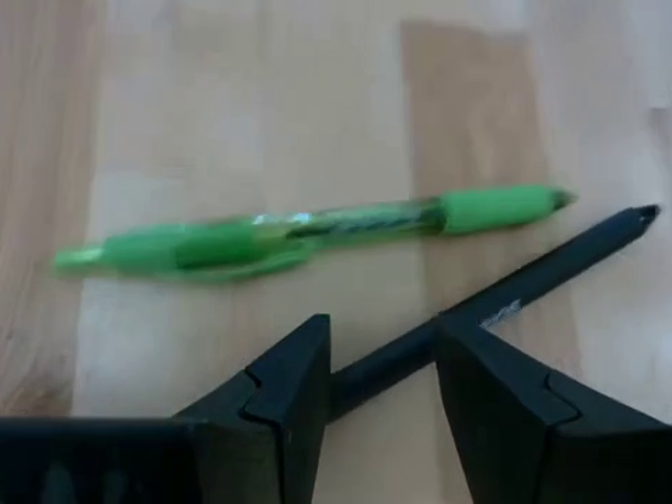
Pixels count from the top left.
Shift needed to aim at the black pen at (508, 286), excluding any forward motion? Report lengths in inches. Answer: Along its own axes, the gripper should go toward the black pen at (508, 286) by 1.4 inches right and 0.2 inches up.
How far back from the lens is the black pen at (508, 286)? Report lengths in inches. Answer: The estimated depth of the black pen at (508, 286) from the camera is 5.0 inches.
